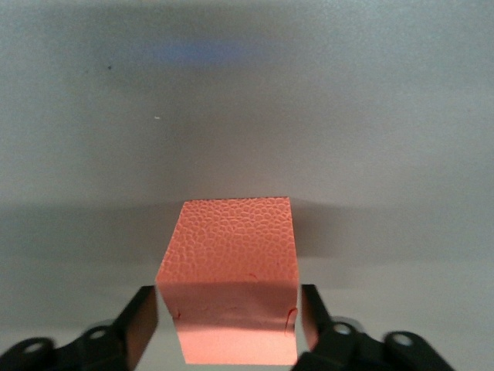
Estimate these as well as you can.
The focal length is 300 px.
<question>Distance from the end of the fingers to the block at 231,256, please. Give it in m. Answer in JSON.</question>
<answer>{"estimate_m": 0.044}</answer>
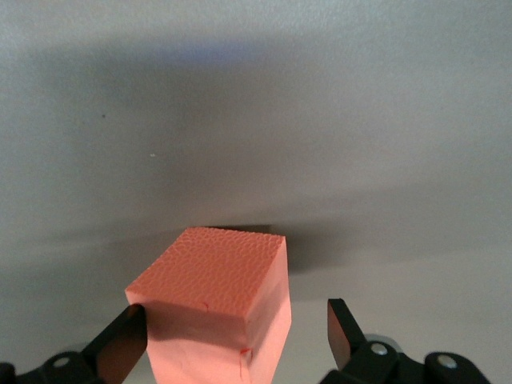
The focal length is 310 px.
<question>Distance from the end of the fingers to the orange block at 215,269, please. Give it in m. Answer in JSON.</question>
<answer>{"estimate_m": 0.027}</answer>
